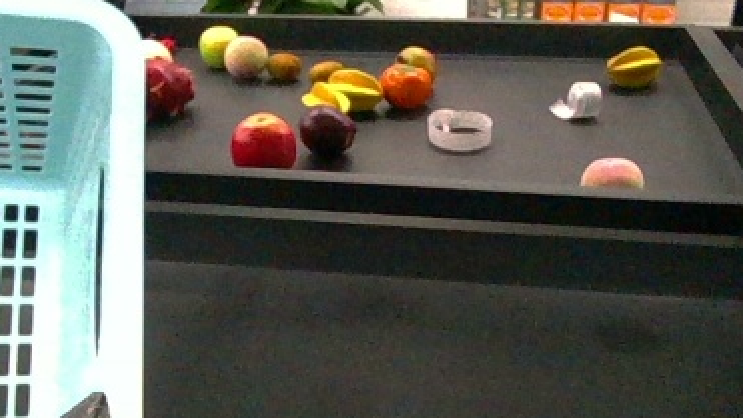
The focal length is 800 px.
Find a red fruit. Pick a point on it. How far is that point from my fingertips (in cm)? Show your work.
Where the fingertips would meet: at (424, 412), depth ≈ 10.0 cm
Red fruit: at (171, 85), depth ≈ 130.4 cm
Forward = object depth − fingertip depth = 130.4 − 10.0 = 120.4 cm
Right of the fingertips ≈ -32.0 cm
Down from the fingertips ≈ -26.6 cm
Straight-line distance = √(forward² + right² + down²) = √(120.4² + (-32.0)² + (-26.6)²) = 127.4 cm
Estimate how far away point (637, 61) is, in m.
1.411
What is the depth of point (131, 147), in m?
0.359
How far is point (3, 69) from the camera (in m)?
0.412
